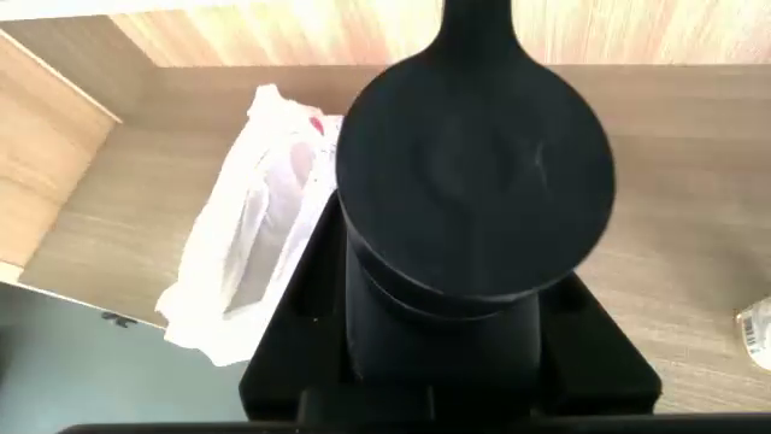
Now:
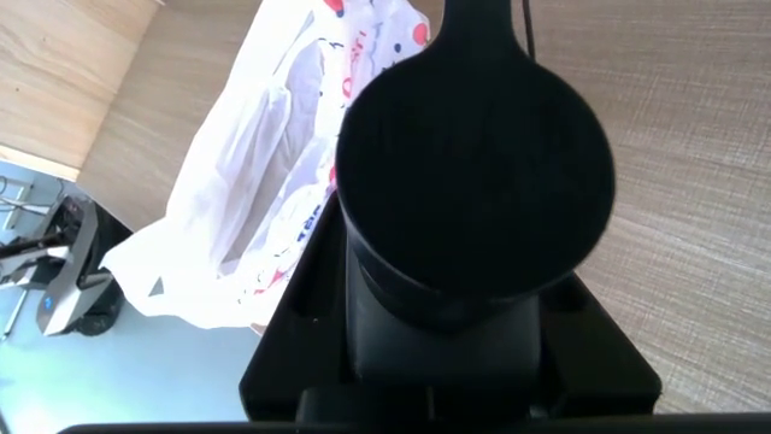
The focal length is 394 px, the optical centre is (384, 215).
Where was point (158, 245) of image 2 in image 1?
[185, 298]
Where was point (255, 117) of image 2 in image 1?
[241, 203]
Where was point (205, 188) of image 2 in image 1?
[209, 257]
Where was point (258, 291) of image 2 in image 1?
hidden
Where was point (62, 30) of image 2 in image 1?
[28, 143]
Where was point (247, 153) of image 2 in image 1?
[237, 230]
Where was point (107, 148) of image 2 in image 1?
[68, 243]
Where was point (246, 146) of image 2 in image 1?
[236, 224]
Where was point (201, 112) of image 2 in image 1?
[186, 204]
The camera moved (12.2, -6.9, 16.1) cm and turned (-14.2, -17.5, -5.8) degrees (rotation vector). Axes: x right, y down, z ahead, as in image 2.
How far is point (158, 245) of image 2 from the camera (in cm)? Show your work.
Same point in image 1: (185, 298)
Lens distortion: small
With the camera's turn undone = (185, 298) rotated by (14.2, 17.5, 5.8) degrees = (320, 183)
Parallax in x = 320 - 158 = 162 px
Pixels from centre = 320 - 384 = -64 px
Depth = (focal length · move right - pixels from centre · move ahead) / parallax = (394 · 12.2 - (-64) · 16.1) / 162 = (4806.8 - (-1030.4)) / 162 = 5837.2 / 162 = 36.0 cm
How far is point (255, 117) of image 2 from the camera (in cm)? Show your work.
Same point in image 1: (241, 203)
Lens distortion: small
With the camera's turn undone = (241, 203) rotated by (14.2, 17.5, 5.8) degrees = (371, 97)
Parallax in x = 371 - 255 = 116 px
Pixels from centre = 371 - 384 = -13 px
Depth = (focal length · move right - pixels from centre · move ahead) / parallax = (394 · 12.2 - (-13) · 16.1) / 116 = (4806.8 - (-209.3)) / 116 = 5016.1 / 116 = 43.2 cm
